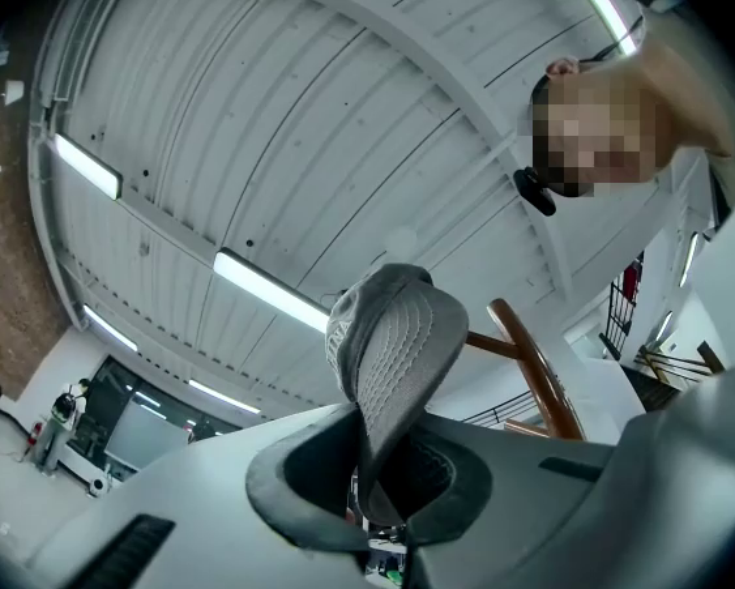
Between the peg seen at (537, 363) and the spot at pixel (247, 173), which is nearer the lens?
Answer:
the peg seen at (537, 363)
Between the spot at pixel (302, 345) and the spot at pixel (534, 225), which is nearer the lens?
Answer:
the spot at pixel (534, 225)
Between the spot at pixel (453, 179) and the spot at pixel (426, 259), which is nearer the lens?
Answer:
the spot at pixel (453, 179)
Between the spot at pixel (221, 357) and the spot at pixel (265, 154), which is nearer the lens?
Answer:
the spot at pixel (265, 154)
